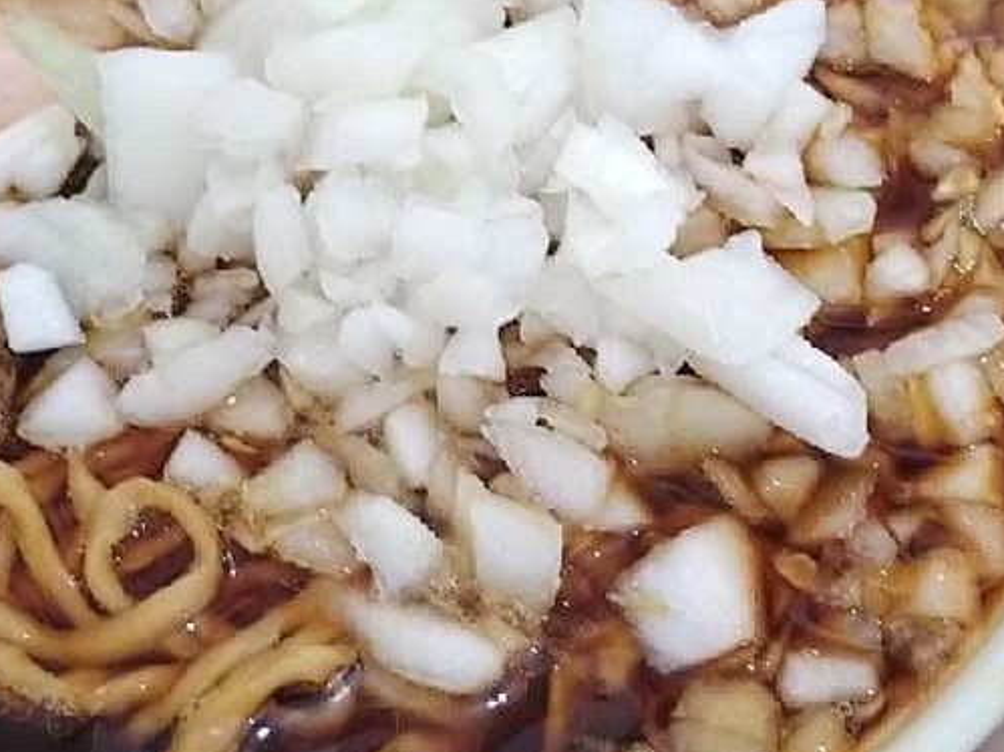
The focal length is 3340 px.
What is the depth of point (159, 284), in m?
0.404
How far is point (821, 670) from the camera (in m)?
0.373
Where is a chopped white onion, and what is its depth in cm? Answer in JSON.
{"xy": [695, 596], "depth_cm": 37.7}
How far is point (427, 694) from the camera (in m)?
0.374
